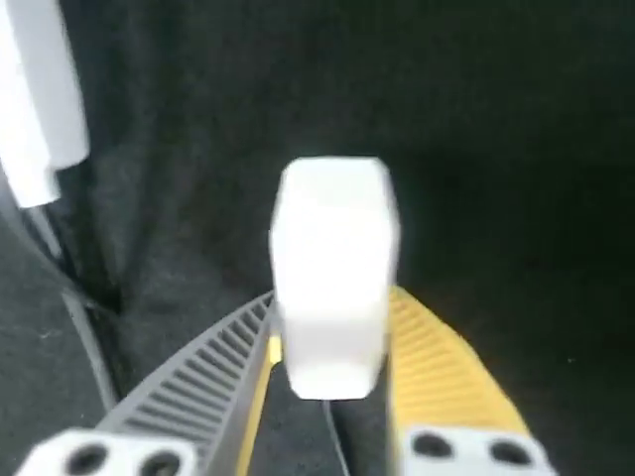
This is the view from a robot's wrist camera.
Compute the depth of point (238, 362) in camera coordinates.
9.5 cm
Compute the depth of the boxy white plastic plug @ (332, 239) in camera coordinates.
8.9 cm
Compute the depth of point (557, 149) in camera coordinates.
10.1 cm
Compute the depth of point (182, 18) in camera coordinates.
9.7 cm
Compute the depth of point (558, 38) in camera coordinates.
9.3 cm
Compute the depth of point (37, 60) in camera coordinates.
9.4 cm
